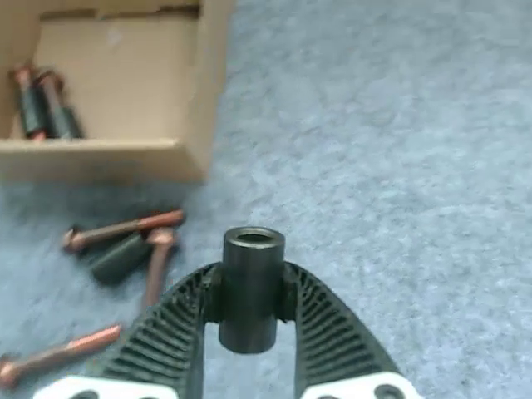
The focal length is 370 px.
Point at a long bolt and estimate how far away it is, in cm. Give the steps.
Pixel: (76, 240)
Edges: (63, 242), (182, 221)
Size in the image = sqrt((182 - 63)^2 + (242 - 221)^2) = 121 px
Physical size ≈ 7.0 cm
Depth = focal length * physical size / size in the image = 370 * 7.0 / 121 = 21.4 cm
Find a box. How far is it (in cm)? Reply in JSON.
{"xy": [141, 62], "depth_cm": 27.3}
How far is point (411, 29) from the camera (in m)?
0.261
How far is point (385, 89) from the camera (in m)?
0.250
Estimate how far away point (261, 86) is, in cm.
26.0
